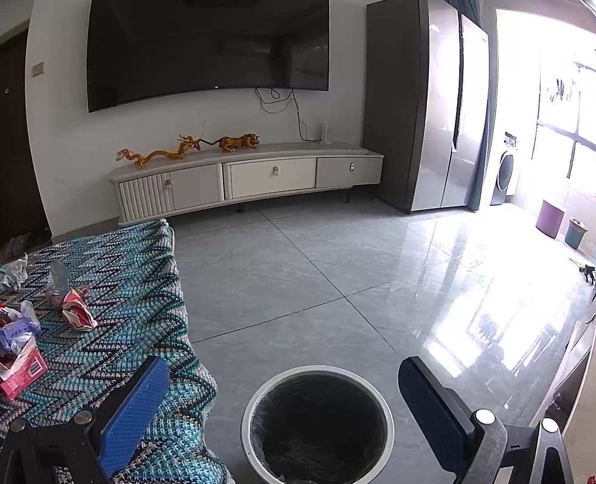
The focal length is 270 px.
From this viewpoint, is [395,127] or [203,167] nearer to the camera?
[203,167]

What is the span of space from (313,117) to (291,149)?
1.322 feet

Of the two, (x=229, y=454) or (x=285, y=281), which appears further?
(x=285, y=281)

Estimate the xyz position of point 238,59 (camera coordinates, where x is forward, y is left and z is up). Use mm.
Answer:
(1411, 347, 1163)

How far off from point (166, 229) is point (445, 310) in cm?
107.6

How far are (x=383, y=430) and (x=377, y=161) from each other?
1.893 m

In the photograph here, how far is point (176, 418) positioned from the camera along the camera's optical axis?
0.173 meters

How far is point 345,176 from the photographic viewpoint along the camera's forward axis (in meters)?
1.888

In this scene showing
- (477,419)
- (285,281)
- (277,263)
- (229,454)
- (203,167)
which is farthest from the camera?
(203,167)

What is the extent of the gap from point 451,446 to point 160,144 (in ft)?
5.895

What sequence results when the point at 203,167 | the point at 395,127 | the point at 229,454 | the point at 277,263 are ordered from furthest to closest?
1. the point at 395,127
2. the point at 203,167
3. the point at 277,263
4. the point at 229,454

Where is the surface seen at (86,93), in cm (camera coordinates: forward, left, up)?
(106.9, 120.1, 94.3)

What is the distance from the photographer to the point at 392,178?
1.952 metres

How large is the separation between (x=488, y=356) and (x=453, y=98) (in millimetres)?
1729

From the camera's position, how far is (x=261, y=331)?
2.903 feet

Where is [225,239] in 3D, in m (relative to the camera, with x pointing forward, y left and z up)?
(1.434, 0.387, 0.019)

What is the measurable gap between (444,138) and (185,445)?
215.2 centimetres

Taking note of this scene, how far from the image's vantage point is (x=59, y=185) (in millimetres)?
1222

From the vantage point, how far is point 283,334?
877 millimetres

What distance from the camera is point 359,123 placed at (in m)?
2.073

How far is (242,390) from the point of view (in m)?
0.675

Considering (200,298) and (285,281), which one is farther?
(285,281)

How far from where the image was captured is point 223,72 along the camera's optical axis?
4.644 feet
